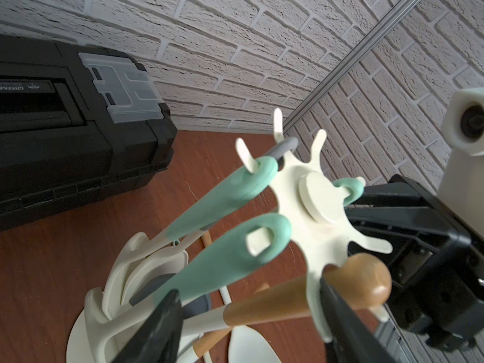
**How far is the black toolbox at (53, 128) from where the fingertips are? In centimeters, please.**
It's 32.7 centimeters.

